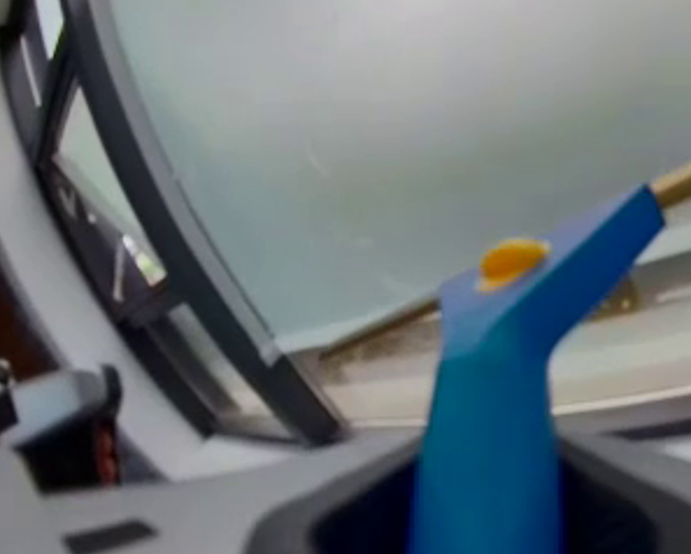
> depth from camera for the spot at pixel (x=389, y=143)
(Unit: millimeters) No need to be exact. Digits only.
568
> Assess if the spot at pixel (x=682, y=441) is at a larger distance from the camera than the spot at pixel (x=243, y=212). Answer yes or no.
no
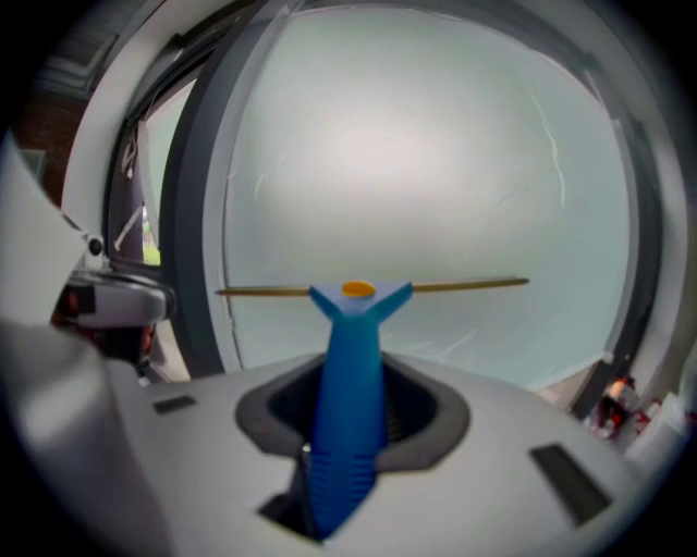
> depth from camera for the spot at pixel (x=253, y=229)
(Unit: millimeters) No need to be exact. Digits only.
298
